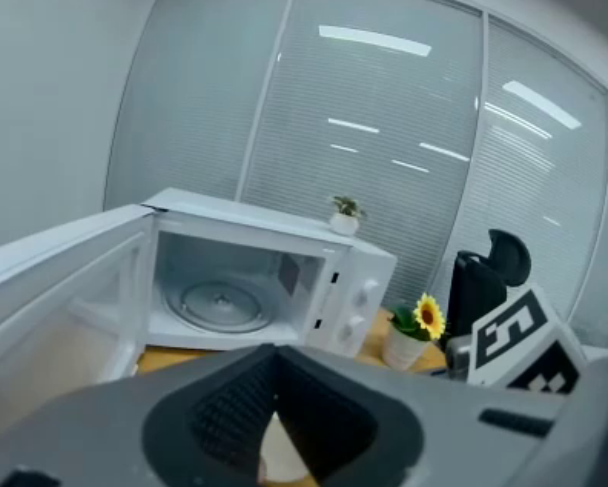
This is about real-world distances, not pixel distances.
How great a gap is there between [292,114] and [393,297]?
106.8cm

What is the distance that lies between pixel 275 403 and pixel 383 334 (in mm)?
620

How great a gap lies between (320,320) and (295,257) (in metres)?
0.149

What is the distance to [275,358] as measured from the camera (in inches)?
3.98

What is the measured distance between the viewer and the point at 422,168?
1.033m

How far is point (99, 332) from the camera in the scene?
0.179m

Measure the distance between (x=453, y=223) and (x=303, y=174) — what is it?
2.570ft

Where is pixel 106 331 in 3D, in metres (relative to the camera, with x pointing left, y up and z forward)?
(0.215, -0.102, 0.197)

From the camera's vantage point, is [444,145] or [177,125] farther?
[177,125]

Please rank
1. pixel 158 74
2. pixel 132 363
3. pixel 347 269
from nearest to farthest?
1. pixel 132 363
2. pixel 347 269
3. pixel 158 74

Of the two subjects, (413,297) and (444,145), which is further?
(413,297)

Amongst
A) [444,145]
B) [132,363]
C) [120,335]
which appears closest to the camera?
[120,335]

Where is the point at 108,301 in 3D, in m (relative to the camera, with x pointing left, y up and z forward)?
(0.205, -0.066, 0.194)

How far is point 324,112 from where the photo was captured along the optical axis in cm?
105.1

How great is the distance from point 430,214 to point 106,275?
1.211 meters

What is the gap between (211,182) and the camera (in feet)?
3.900

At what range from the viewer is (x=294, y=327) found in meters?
0.473

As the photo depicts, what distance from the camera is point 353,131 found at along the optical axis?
1050mm

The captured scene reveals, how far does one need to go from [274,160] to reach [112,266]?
1040 mm

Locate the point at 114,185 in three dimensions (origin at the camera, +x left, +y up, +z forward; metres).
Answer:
(1.324, 0.401, 1.283)

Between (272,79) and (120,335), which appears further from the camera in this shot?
(272,79)

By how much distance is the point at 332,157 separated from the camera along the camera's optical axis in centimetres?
108.6

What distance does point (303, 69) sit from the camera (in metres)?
1.022
